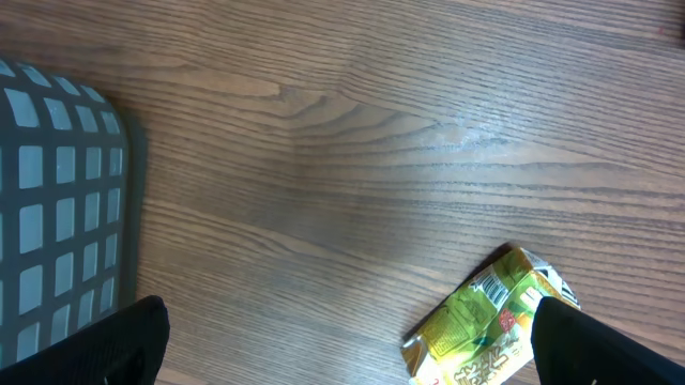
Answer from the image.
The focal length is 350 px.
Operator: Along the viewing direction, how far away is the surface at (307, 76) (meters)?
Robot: 0.287
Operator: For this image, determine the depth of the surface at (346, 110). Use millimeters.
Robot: 287
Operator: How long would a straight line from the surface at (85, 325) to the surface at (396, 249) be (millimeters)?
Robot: 242
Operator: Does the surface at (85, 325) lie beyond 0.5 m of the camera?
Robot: No
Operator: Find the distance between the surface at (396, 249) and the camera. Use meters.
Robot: 0.296
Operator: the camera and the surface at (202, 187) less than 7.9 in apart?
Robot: No
